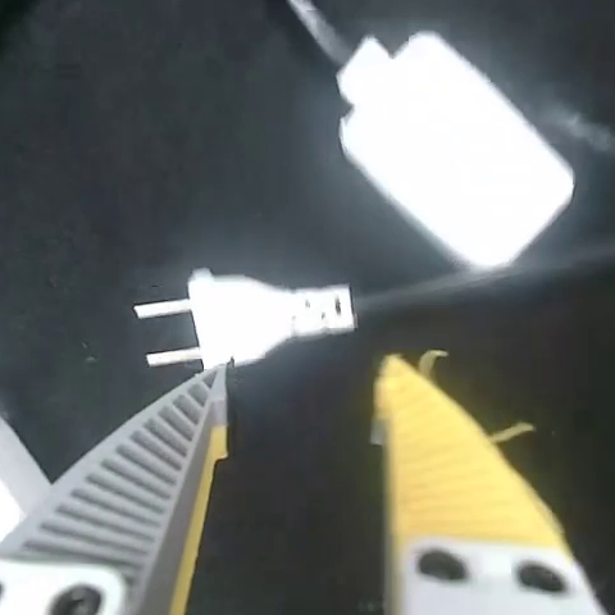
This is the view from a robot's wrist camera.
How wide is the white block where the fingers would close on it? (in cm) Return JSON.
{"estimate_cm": 3.5}
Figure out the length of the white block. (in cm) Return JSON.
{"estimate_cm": 6.2}
